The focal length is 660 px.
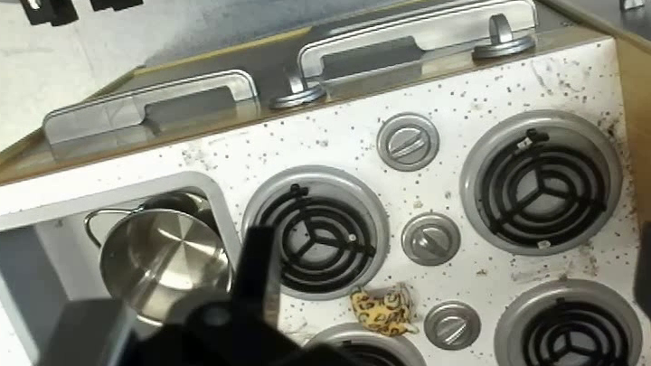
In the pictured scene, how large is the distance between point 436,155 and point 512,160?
0.207 ft

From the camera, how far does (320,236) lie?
60.0cm

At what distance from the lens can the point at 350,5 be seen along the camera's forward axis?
3.468 ft

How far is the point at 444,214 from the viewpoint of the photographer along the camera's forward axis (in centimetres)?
58.3

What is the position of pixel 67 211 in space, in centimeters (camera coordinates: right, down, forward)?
(-23.9, 2.6, 62.4)

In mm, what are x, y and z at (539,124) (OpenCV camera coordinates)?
(175, -48, 536)

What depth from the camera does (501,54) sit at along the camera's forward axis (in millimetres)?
553

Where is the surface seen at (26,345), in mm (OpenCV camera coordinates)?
(-312, 170, 707)

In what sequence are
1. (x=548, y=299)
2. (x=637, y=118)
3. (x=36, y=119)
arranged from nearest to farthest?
1. (x=637, y=118)
2. (x=548, y=299)
3. (x=36, y=119)

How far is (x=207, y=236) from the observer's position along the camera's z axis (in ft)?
2.08

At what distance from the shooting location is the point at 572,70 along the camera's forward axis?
0.52m

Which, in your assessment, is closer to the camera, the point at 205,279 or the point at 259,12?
the point at 205,279

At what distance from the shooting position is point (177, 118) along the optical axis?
68.8 cm

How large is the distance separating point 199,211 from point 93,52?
637 mm

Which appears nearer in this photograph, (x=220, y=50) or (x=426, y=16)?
(x=426, y=16)

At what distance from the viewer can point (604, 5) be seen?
0.62m

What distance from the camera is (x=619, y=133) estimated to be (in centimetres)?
53.6

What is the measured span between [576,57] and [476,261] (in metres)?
0.20

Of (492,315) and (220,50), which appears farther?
(220,50)

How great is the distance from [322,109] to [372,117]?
4.3 cm

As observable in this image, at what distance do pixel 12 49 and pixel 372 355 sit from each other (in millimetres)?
887

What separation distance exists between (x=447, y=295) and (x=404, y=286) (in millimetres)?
41

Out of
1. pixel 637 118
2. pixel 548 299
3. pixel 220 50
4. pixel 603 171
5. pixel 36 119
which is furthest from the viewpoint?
pixel 36 119
